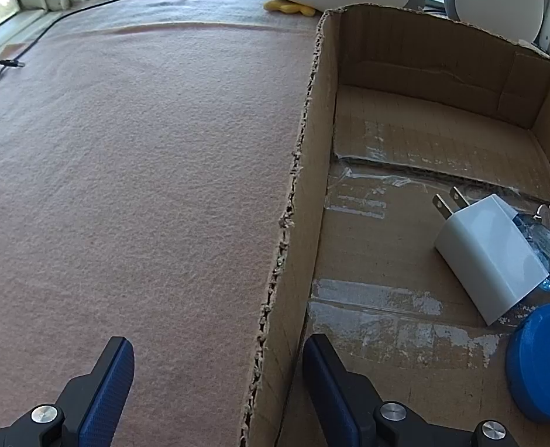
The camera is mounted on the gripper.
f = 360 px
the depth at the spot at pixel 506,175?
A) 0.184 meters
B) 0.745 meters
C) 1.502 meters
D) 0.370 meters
A
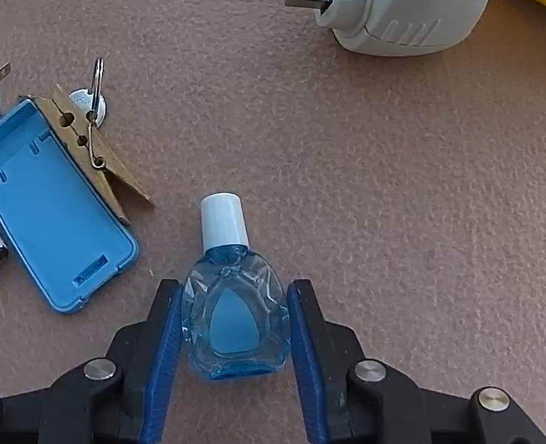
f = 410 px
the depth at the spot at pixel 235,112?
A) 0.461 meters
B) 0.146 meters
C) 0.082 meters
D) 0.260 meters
B
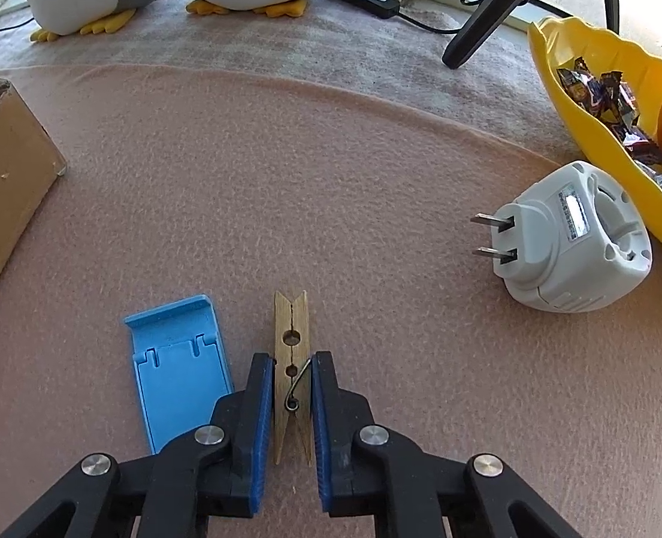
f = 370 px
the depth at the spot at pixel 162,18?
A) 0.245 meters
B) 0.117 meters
A
